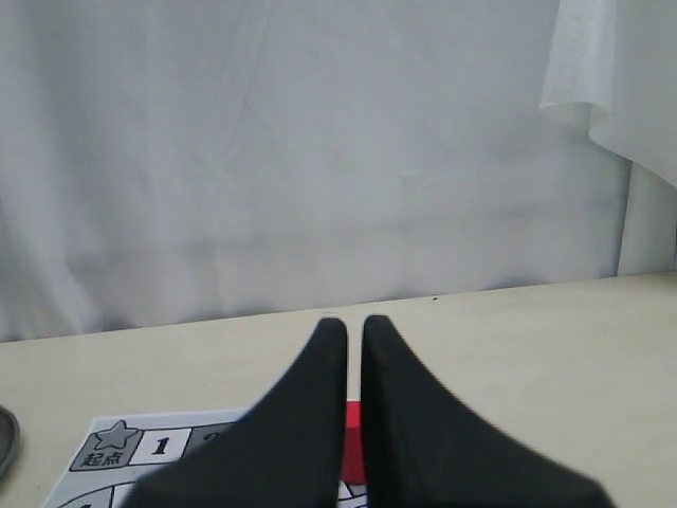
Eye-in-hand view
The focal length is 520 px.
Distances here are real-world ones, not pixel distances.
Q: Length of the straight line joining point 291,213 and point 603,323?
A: 41.0cm.
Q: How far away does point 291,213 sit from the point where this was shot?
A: 69.3cm.
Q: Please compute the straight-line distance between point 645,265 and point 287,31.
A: 58.9cm.
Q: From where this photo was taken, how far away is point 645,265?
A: 75.1cm.
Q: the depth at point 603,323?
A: 63.5cm.
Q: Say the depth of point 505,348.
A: 59.9cm.
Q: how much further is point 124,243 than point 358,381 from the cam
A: 13.5cm.
